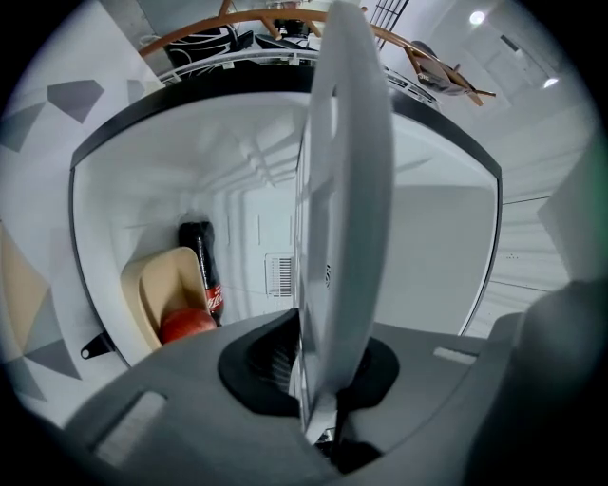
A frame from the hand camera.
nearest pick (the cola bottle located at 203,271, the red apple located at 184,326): red apple
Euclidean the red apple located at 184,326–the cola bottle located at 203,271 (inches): 4.0
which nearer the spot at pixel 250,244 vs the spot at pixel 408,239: spot at pixel 408,239
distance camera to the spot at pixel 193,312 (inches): 6.1
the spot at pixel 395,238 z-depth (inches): 9.5
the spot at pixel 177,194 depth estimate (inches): 7.4
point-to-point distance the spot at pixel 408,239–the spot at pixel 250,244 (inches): 11.1
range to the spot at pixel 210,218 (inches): 9.4
